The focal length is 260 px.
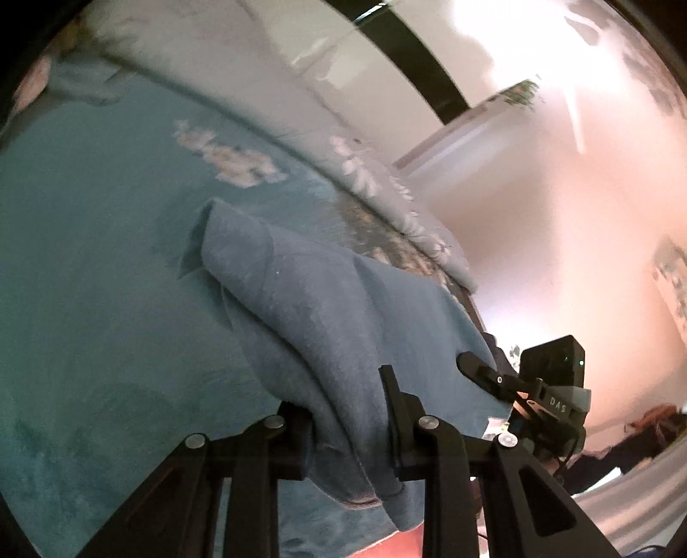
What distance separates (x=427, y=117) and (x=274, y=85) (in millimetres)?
1451

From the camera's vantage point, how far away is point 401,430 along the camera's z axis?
7.9 cm

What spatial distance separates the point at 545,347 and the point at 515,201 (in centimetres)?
264.7

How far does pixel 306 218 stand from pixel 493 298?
212.8 cm

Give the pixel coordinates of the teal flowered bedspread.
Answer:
(94, 275)

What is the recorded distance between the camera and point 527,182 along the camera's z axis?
2.061 m

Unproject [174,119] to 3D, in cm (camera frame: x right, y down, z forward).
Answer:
(-28.3, -30.0, 28.8)

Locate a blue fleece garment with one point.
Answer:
(317, 309)

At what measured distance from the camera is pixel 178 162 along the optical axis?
0.261 metres

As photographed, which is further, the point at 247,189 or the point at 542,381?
the point at 247,189

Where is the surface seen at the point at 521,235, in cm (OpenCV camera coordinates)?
(162.9, -60.1, 200.4)

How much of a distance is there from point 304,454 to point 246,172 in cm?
41.5

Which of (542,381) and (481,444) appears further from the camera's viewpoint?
(542,381)

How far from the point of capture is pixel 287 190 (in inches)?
16.72

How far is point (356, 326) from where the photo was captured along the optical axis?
116 millimetres

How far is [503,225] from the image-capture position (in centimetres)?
217.5

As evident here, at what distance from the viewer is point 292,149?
514 mm

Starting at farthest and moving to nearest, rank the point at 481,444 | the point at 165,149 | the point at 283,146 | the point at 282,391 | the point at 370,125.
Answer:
1. the point at 370,125
2. the point at 283,146
3. the point at 165,149
4. the point at 282,391
5. the point at 481,444

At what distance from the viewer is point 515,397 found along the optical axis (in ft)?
0.526
